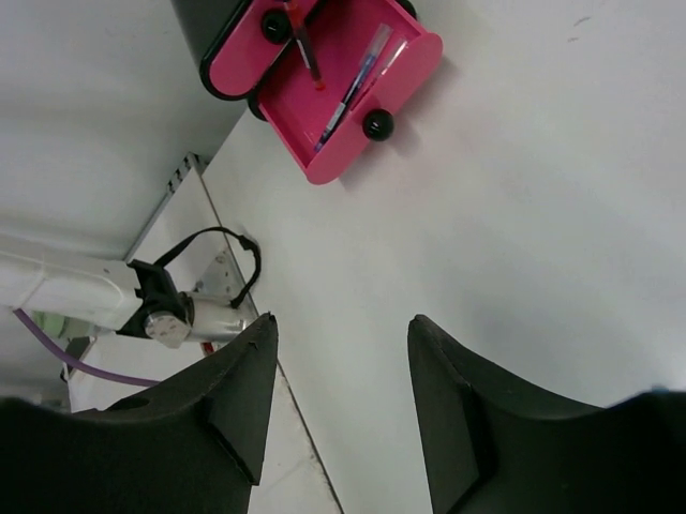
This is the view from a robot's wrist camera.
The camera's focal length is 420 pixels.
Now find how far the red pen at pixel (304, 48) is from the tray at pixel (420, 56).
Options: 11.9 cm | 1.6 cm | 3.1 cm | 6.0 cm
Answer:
11.9 cm
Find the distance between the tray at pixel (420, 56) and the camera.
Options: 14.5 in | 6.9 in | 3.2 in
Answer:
14.5 in
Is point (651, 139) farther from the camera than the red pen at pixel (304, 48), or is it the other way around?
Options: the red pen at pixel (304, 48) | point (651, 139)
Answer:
the red pen at pixel (304, 48)
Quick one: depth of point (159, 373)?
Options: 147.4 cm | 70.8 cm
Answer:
70.8 cm
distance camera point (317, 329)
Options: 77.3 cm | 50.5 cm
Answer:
50.5 cm
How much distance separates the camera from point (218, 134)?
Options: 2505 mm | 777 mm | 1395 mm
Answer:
777 mm
